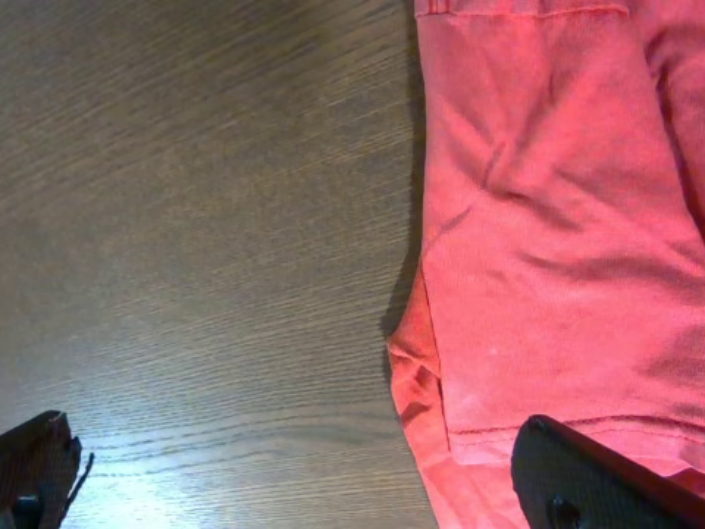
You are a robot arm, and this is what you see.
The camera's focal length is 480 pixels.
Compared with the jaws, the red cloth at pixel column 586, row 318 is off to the right.
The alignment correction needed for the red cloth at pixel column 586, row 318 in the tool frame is 4.6 in right and 1.1 in down.
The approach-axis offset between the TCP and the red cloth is 3.7 in.
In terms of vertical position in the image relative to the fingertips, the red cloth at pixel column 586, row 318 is further up.
